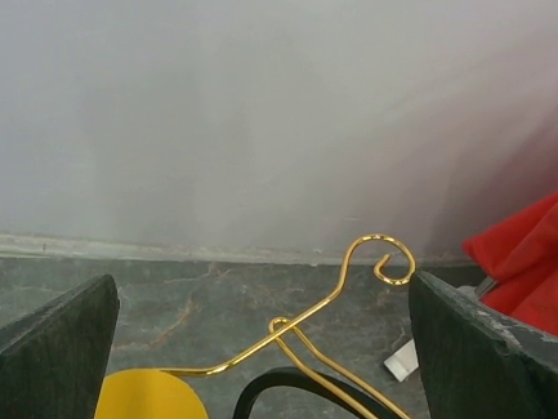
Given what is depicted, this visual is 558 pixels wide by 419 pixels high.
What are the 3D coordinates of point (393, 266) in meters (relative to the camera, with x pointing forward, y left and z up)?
(0.732, -0.166, -0.082)

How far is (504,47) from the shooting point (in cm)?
48.1

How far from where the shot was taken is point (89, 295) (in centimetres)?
12.3

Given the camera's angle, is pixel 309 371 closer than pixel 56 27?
Yes

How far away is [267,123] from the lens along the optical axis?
50.3 centimetres

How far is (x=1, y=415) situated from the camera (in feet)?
0.268

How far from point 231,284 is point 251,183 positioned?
143mm

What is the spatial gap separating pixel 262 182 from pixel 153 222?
0.138 metres

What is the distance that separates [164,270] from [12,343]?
0.534 m

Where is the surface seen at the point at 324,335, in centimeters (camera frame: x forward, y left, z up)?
(61.9, -5.5, -15.6)

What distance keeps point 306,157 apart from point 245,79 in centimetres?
12.1

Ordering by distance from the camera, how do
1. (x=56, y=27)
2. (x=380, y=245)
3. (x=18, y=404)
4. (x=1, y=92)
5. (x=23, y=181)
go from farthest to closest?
(x=380, y=245) → (x=23, y=181) → (x=1, y=92) → (x=56, y=27) → (x=18, y=404)

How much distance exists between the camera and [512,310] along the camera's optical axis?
1.706 feet

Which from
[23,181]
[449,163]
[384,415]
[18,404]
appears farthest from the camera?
[449,163]

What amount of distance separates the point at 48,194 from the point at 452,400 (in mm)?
510

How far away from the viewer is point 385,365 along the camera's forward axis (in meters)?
0.594

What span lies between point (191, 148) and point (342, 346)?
30.3 centimetres

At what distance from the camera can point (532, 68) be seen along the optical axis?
0.508 meters

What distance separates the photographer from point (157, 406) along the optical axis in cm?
26.1

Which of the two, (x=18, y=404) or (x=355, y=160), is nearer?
(x=18, y=404)

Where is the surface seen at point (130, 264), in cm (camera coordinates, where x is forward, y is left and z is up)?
(60.5, 18.0, -6.7)

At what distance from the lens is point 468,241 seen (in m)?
0.584
